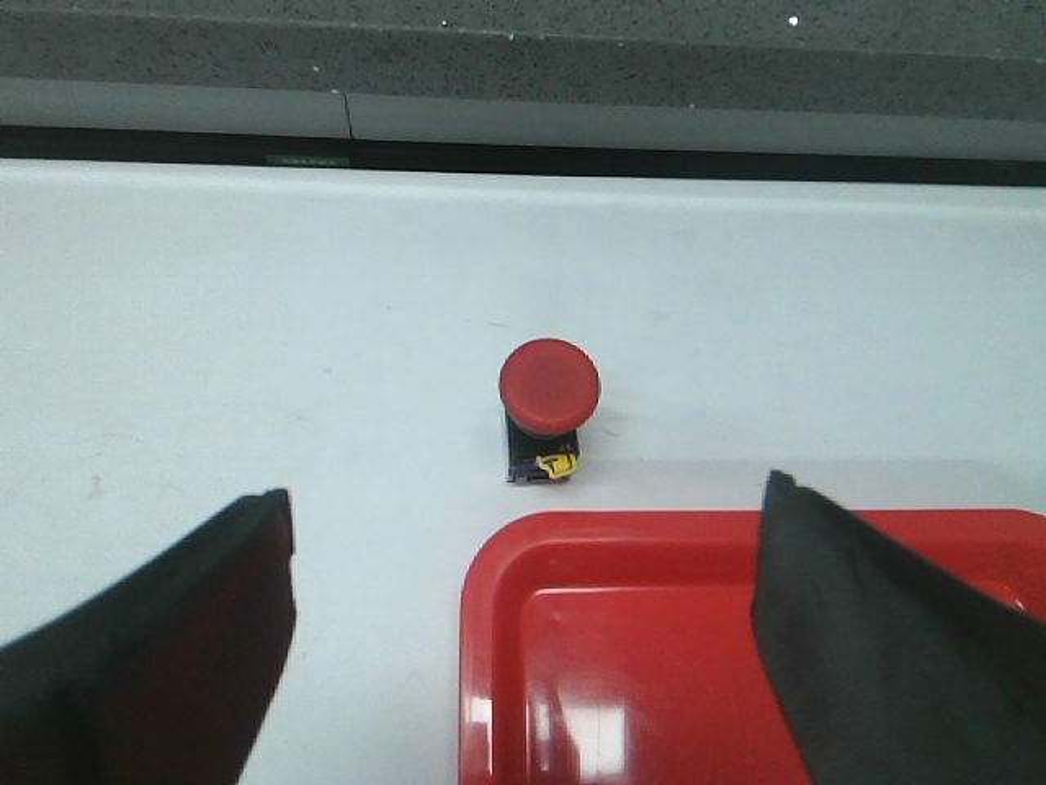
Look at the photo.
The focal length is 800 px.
Does a 60 mm opening suffice to grasp the red button across its width?
Answer:
Yes.
Judging from the image, how far is the red button at pixel (549,380) from the red tray at pixel (612,671)?
Answer:
121 mm.
Depth reading at the red tray?
Answer:
322 mm.
Tell me the distance between the camera and the red button.
Answer:
299 mm.
